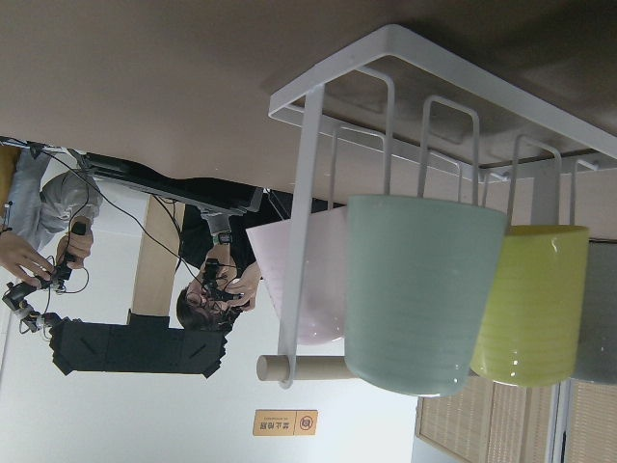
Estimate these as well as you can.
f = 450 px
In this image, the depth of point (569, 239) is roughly 224 millimeters.
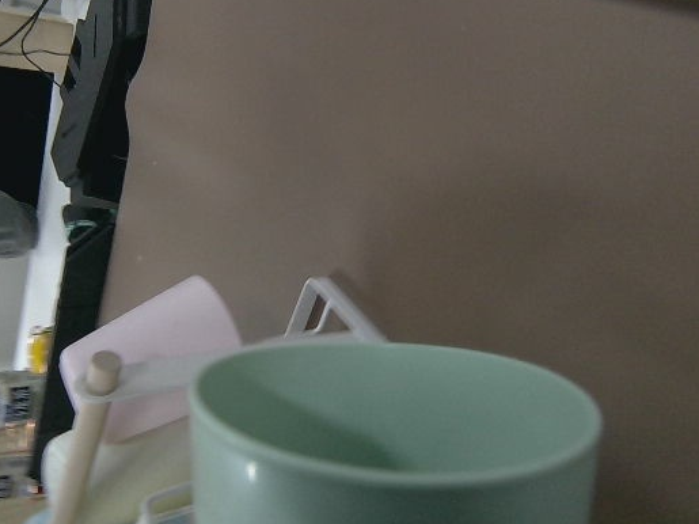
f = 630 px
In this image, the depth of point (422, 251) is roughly 355 millimeters.
